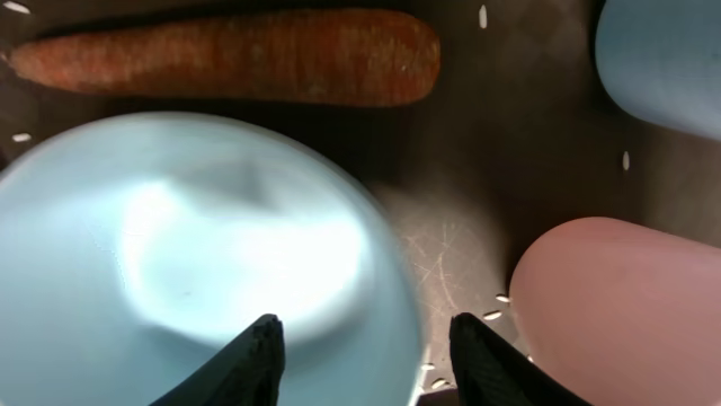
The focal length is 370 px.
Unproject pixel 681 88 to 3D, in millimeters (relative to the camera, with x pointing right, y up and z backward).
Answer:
(78, 28, -89)

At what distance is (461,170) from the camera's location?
130mm

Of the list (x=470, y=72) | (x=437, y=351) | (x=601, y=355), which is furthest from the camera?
(x=437, y=351)

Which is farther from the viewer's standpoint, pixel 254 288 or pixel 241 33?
pixel 254 288

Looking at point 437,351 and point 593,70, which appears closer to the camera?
point 593,70

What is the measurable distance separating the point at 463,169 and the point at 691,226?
92 mm

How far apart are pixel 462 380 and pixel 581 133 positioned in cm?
9.4

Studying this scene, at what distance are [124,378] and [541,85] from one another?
16.9cm

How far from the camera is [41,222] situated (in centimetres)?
9.9

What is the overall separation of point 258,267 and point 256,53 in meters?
0.074

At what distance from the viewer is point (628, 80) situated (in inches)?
4.24

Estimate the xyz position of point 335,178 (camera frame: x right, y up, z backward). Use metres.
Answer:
(-0.010, 0.009, -0.126)

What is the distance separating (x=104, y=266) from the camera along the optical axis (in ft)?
0.394

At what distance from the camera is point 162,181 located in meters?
0.117

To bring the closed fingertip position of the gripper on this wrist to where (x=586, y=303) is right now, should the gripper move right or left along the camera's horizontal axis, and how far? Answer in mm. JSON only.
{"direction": "right", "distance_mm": 58}

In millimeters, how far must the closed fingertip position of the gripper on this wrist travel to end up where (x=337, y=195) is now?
49

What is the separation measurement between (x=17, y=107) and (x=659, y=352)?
0.621 ft

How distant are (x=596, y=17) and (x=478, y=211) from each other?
73mm

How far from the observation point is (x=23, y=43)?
0.116 meters

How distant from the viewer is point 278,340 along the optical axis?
94mm

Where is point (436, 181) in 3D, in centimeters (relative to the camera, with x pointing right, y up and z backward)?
(2.6, 0.8, -13.1)

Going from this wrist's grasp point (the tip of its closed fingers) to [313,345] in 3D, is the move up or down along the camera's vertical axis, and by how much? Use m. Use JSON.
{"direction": "down", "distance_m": 0.022}

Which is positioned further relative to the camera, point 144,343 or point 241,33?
point 144,343

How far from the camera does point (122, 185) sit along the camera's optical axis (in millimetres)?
111

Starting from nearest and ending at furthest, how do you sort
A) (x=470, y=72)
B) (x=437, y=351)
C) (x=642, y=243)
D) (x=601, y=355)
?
(x=601, y=355) → (x=642, y=243) → (x=470, y=72) → (x=437, y=351)

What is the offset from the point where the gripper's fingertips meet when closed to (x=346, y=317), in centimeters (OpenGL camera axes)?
(-0.6, -1.0, -4.6)

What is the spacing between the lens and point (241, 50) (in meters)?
0.103
